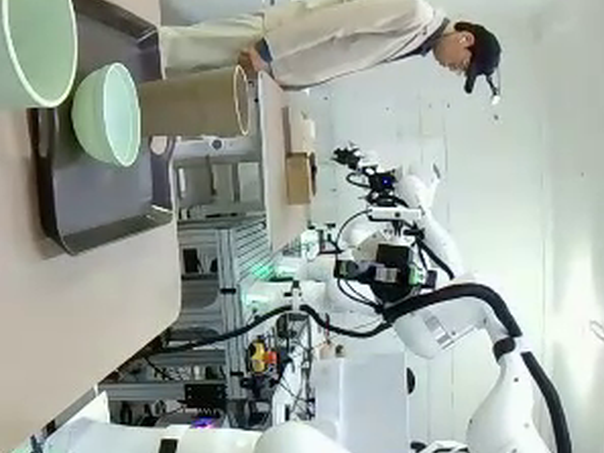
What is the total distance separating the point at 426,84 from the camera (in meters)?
5.277

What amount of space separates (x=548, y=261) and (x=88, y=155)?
4.716m

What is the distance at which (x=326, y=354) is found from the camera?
2.938 meters

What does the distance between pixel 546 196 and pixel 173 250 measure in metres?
4.392

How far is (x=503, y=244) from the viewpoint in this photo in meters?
5.150

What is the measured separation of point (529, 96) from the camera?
5100mm

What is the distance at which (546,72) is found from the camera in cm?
507.4

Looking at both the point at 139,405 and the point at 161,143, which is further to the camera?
the point at 139,405

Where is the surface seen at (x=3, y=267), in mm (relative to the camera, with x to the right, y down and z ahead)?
(-264, 32, 618)

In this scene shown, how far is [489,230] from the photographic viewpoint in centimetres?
517.2

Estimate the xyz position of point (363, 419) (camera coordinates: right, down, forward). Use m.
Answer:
(0.237, 0.722, 2.714)

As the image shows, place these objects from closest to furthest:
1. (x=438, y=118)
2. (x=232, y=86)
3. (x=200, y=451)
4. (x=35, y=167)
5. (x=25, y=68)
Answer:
(x=25, y=68) → (x=35, y=167) → (x=232, y=86) → (x=200, y=451) → (x=438, y=118)

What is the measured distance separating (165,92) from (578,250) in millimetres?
4129

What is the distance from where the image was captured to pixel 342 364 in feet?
9.115

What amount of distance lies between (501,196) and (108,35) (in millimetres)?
4565

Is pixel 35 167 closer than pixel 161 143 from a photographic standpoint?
Yes

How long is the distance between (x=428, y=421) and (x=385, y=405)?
6.344 ft

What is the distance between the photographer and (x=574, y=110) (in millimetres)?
4556

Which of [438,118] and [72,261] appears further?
[438,118]

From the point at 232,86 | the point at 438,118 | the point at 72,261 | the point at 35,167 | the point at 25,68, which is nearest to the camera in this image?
the point at 25,68

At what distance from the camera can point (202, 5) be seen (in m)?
3.853

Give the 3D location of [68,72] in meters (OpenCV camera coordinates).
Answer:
(-0.129, -0.089, 0.397)

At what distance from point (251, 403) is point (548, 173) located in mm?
3303
